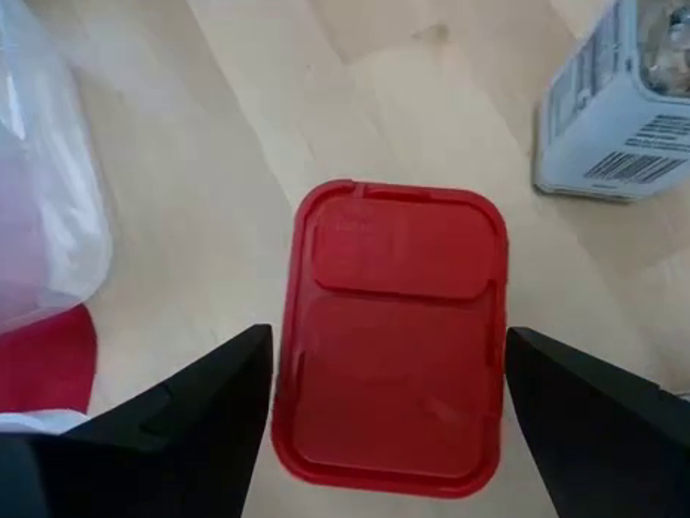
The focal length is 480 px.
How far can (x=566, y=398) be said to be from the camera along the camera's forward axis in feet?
0.267

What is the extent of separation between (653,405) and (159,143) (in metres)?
0.191

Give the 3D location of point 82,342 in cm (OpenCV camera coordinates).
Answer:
(-9.9, 3.1, 17.7)

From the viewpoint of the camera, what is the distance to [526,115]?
20.2 cm

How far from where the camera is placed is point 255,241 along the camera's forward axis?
0.190 metres

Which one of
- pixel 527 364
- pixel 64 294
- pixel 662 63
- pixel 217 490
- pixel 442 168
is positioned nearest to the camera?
pixel 217 490

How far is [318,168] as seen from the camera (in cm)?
19.7

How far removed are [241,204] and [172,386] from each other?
0.418ft

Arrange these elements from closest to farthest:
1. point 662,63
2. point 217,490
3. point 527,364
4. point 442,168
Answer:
point 217,490 < point 527,364 < point 662,63 < point 442,168

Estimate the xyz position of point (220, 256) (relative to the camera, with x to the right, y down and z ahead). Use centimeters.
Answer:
(-4.9, -0.1, 18.9)

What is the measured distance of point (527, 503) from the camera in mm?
170

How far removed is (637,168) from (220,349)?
145 mm

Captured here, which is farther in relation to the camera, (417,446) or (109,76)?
(109,76)

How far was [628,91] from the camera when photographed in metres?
0.131

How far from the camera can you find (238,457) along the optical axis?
8.3 centimetres

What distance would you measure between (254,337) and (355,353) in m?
0.022

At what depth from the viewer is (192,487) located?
0.213 feet

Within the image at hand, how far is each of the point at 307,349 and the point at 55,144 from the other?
0.162m

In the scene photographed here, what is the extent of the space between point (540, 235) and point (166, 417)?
166 millimetres

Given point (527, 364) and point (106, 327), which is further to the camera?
point (106, 327)

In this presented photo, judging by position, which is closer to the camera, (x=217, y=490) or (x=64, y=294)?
(x=217, y=490)

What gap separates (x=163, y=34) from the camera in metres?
0.210

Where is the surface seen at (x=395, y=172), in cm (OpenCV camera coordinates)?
(2.0, -3.5, 19.7)
